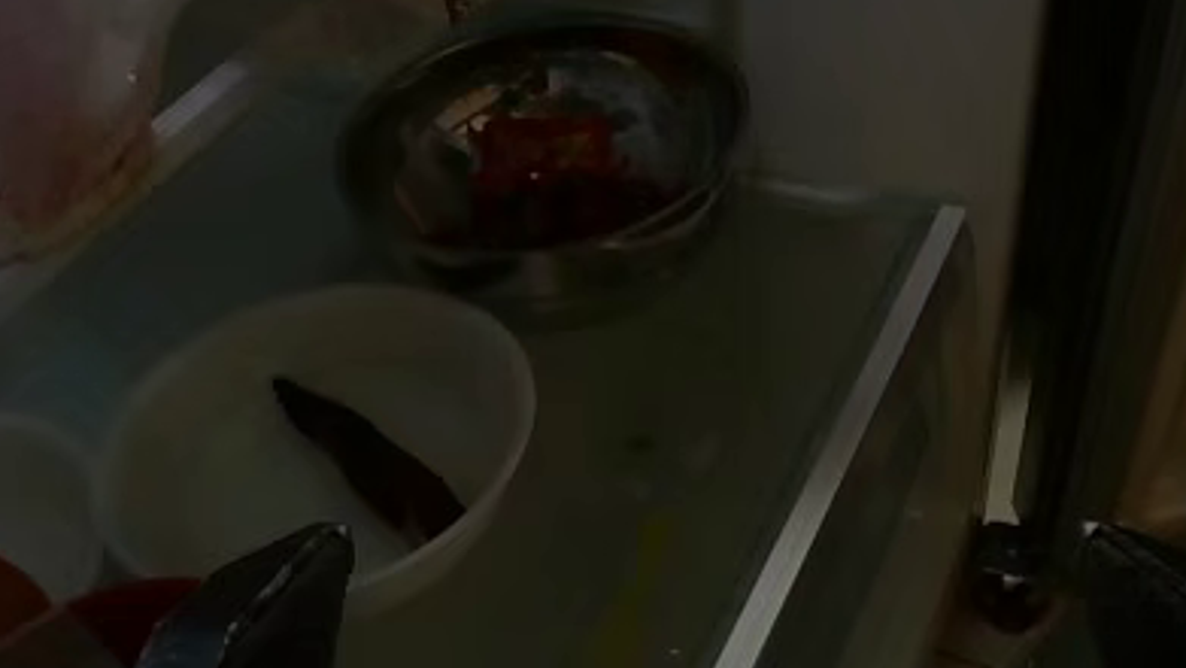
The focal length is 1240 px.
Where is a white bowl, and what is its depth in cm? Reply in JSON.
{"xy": [207, 475], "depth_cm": 47.0}
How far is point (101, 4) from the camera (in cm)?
23.2
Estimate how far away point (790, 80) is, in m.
0.56
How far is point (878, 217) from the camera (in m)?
0.58
